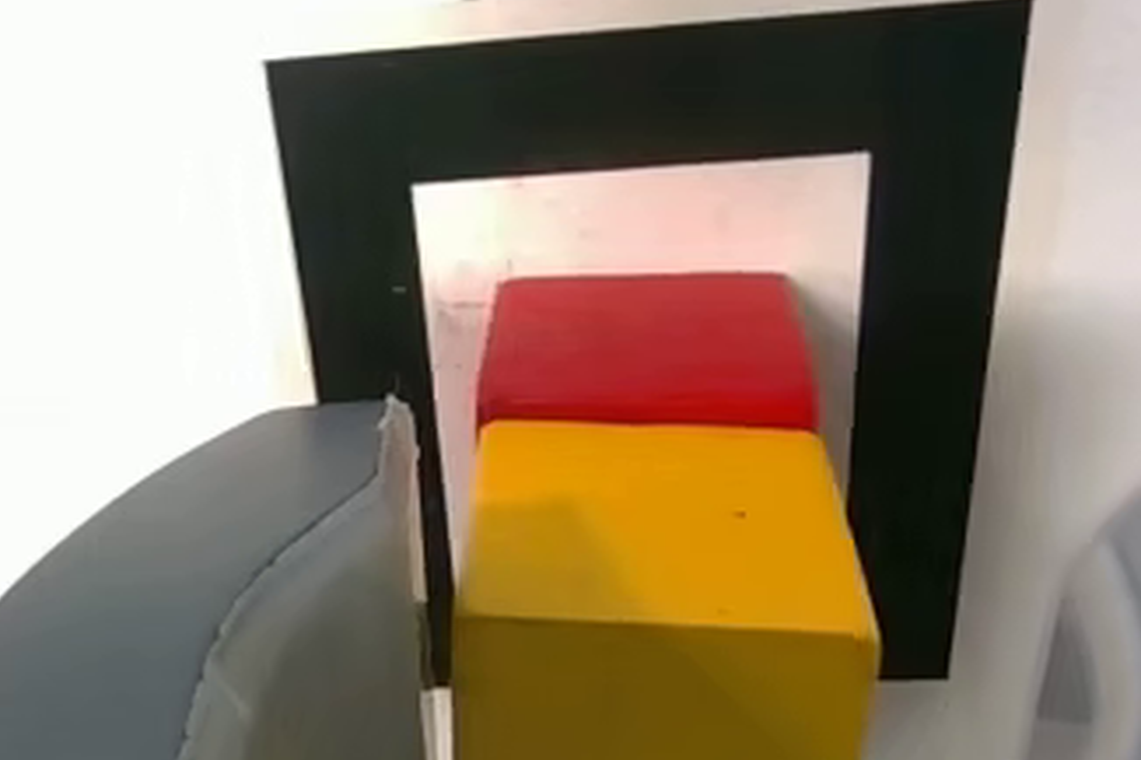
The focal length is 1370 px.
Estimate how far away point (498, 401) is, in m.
0.17
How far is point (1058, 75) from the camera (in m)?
0.17
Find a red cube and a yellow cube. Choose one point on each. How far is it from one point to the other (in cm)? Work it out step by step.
Red cube: pixel (698, 348), depth ~ 17.2 cm
Yellow cube: pixel (666, 646), depth ~ 12.7 cm
Gap across the image ~ 3.6 cm
Depth gap = 17.2 - 12.7 = 4.5 cm
Straight-line distance = sqrt(gap across the image**2 + depth gap**2) = sqrt(3.6**2 + 4.5**2) = 5.8 cm
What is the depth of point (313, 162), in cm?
18.9
